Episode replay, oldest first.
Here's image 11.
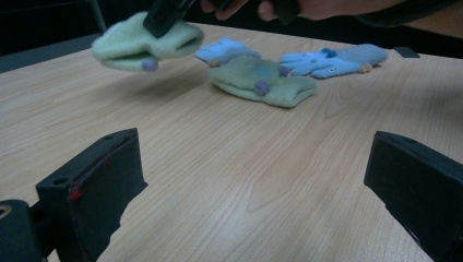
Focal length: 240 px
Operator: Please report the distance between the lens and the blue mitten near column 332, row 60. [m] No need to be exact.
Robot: 0.32 metres
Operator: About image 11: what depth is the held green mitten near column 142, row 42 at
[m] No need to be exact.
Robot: 0.24 metres
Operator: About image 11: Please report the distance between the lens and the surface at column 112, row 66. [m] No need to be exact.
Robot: 0.25 metres
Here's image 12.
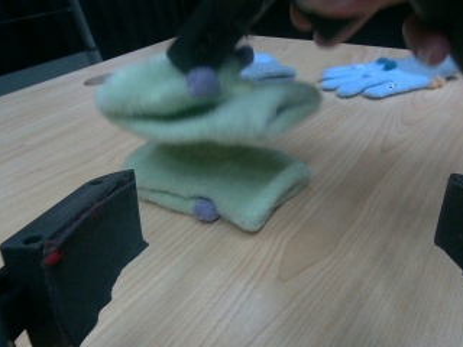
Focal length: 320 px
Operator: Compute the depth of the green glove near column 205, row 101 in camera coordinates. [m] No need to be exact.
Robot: 0.16 metres
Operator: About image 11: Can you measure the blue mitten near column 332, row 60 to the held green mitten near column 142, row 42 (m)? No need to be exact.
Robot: 0.24 metres
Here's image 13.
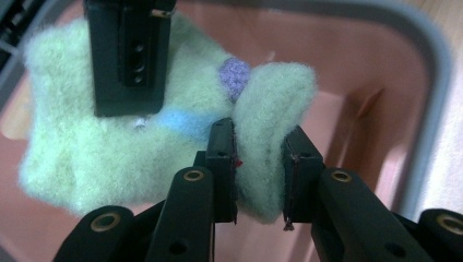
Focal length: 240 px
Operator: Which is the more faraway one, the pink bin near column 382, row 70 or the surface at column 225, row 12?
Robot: the surface at column 225, row 12
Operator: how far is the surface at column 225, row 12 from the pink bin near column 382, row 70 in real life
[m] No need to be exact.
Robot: 0.10 metres
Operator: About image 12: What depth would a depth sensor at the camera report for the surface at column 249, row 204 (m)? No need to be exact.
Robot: 0.17 metres
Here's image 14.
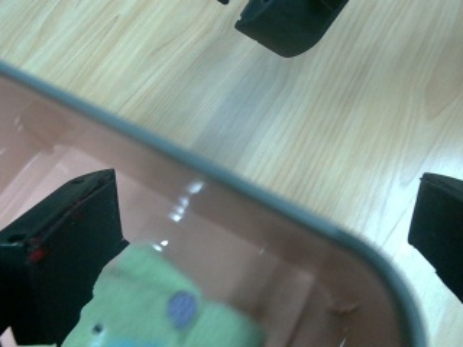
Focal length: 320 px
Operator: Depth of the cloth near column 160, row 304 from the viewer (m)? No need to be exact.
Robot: 0.19 metres
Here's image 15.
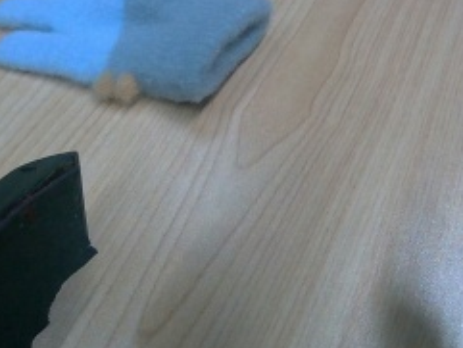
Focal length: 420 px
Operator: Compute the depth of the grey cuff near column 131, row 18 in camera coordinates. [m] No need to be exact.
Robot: 0.17 metres
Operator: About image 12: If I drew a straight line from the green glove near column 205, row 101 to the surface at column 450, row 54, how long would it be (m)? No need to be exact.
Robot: 0.11 metres
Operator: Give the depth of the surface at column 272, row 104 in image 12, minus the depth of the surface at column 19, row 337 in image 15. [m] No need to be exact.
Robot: 0.08 metres
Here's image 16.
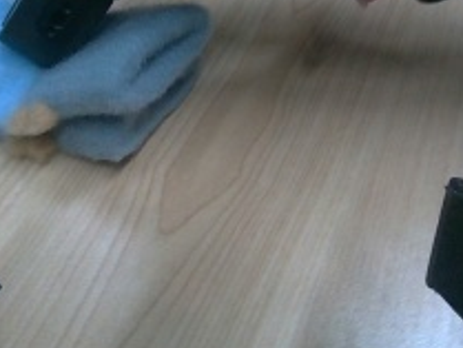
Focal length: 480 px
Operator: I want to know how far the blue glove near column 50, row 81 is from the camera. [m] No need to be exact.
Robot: 0.15 metres
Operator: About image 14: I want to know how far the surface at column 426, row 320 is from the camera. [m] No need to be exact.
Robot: 0.18 metres
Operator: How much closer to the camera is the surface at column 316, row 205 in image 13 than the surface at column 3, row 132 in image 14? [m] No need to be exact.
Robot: 0.14 metres
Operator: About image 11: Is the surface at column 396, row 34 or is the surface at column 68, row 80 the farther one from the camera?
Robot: the surface at column 396, row 34
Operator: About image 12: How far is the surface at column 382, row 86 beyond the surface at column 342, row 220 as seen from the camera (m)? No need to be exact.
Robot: 0.12 metres
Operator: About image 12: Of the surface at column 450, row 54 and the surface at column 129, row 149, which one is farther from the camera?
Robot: the surface at column 129, row 149
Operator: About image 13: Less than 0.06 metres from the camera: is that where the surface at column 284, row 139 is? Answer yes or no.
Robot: no
